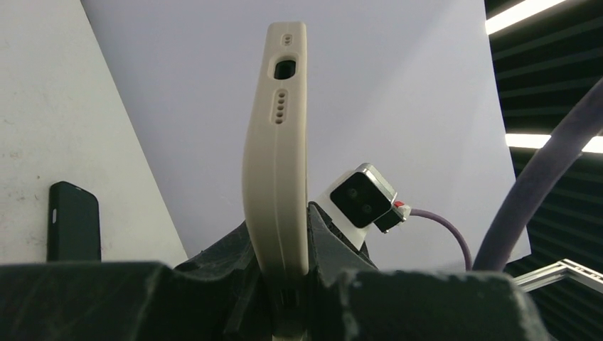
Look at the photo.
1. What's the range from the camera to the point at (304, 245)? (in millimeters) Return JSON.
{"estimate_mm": 73}
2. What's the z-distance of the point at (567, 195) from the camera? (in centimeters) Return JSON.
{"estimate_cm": 221.9}
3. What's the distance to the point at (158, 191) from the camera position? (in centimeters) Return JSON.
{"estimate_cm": 69.8}
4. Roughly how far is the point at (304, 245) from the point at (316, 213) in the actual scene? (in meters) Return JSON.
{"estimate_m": 0.053}
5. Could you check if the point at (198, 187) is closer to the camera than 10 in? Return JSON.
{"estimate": false}
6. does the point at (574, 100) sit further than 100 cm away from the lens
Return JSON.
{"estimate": true}
